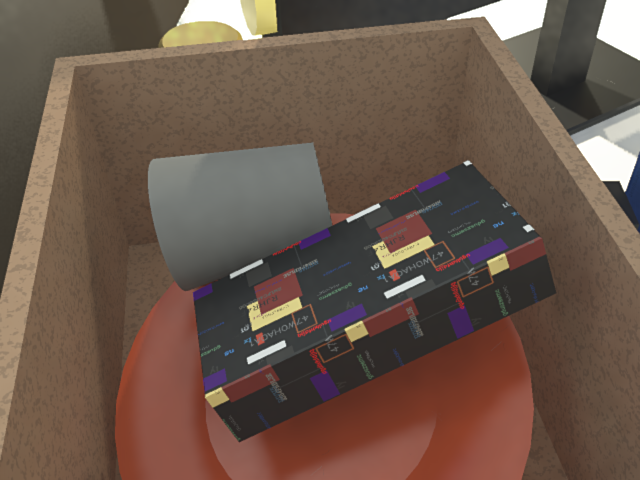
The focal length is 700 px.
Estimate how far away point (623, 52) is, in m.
0.772
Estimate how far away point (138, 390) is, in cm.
40.8
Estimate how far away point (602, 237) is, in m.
0.345
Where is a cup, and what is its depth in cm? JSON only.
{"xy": [234, 208], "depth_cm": 37.7}
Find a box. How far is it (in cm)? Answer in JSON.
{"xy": [365, 298], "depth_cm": 33.5}
